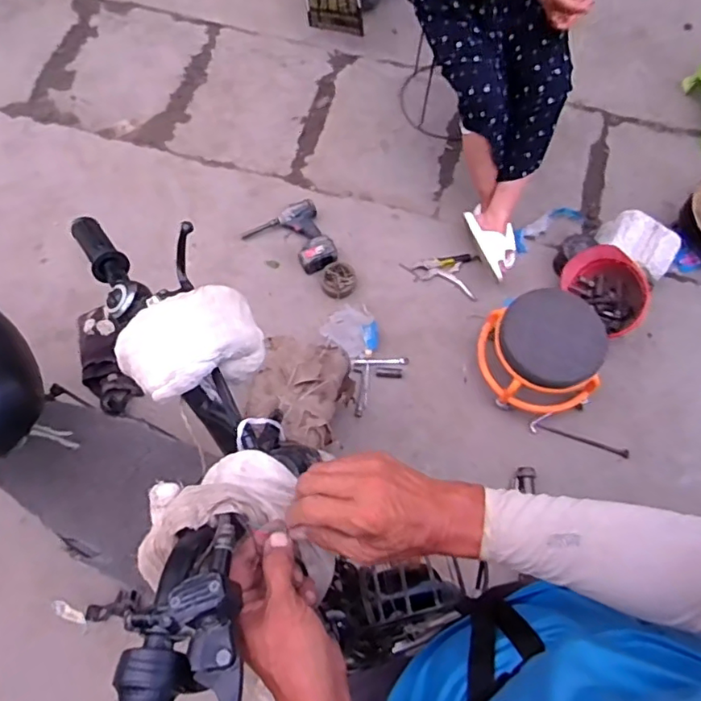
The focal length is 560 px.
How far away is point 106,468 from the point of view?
44.40 inches

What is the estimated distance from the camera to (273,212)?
181.0cm

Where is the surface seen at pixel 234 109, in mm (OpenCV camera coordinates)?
(-417, -867, 2005)

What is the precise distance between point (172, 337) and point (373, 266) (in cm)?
124.8

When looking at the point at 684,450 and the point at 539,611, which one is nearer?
the point at 539,611

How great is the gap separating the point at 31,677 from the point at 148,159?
1514 millimetres

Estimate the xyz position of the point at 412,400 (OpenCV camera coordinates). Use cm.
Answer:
(17.6, 14.4, 159.1)

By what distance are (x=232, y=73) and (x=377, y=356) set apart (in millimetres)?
1240

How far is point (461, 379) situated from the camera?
1.585 meters

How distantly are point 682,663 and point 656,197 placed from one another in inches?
65.51

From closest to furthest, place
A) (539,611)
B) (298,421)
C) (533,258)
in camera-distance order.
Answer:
(539,611) → (298,421) → (533,258)

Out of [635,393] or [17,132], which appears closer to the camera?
[635,393]

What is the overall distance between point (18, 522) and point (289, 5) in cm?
204.2

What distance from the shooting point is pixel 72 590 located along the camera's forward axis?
143.8 centimetres

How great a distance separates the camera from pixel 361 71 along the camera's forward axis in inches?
81.33

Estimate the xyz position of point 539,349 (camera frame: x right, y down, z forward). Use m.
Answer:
(0.486, -0.003, 1.430)

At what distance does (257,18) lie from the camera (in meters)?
2.163

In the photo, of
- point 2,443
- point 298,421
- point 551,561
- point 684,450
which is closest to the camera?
point 551,561

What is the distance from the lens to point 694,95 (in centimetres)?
194.6

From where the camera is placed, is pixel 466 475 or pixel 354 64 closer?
pixel 466 475

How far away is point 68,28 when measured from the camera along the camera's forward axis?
2.096 m

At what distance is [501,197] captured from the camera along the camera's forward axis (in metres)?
1.690

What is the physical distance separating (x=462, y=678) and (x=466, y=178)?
65.05 inches
